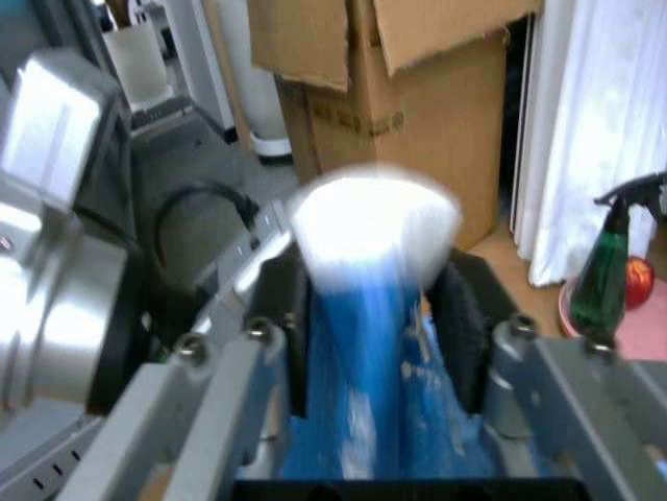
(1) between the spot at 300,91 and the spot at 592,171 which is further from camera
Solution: The spot at 300,91, I'd say.
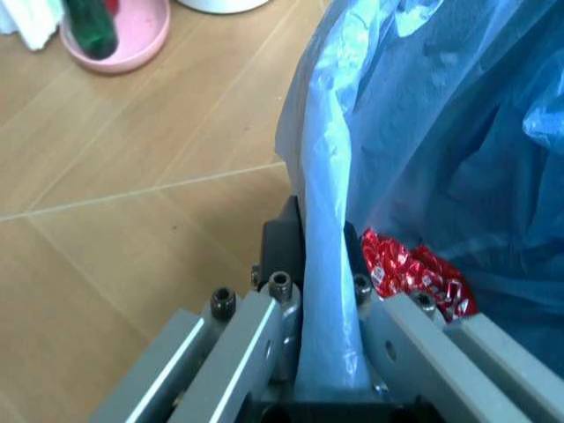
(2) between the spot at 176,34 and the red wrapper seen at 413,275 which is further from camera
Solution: The spot at 176,34, I'd say.
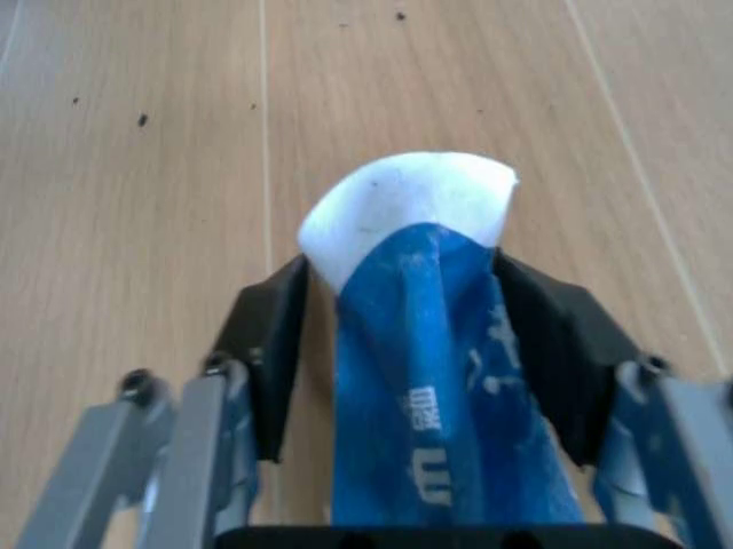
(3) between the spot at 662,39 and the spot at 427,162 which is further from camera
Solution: The spot at 662,39, I'd say.
